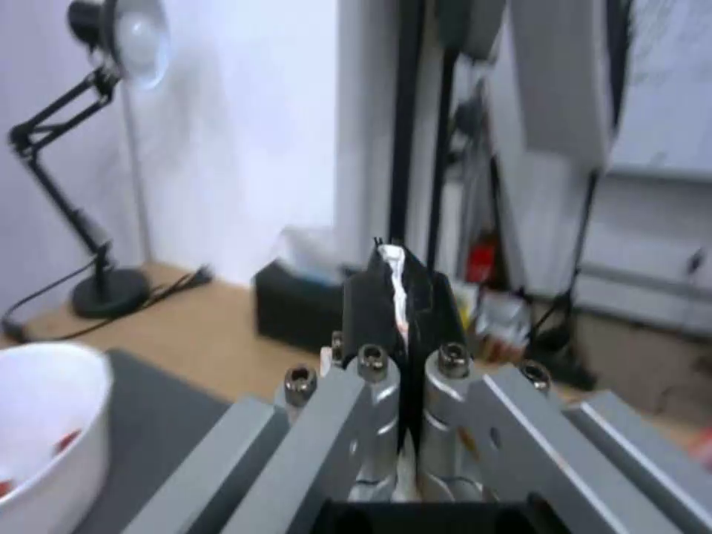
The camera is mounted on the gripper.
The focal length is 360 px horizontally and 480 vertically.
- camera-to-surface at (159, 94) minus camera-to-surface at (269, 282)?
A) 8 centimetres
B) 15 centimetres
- B
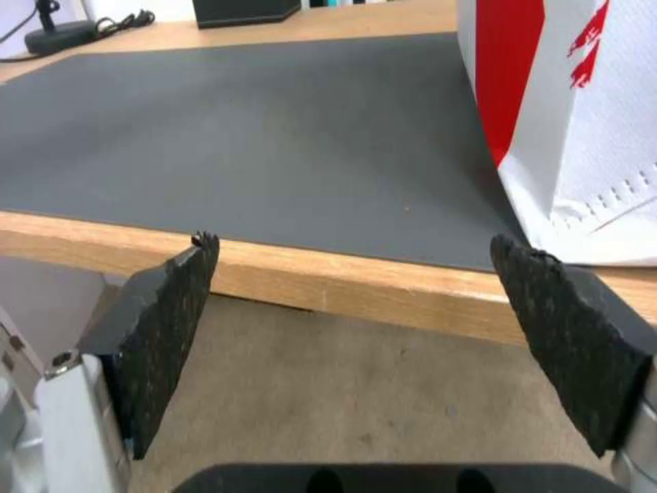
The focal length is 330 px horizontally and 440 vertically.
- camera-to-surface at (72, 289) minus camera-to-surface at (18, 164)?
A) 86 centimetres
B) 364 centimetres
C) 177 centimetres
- A
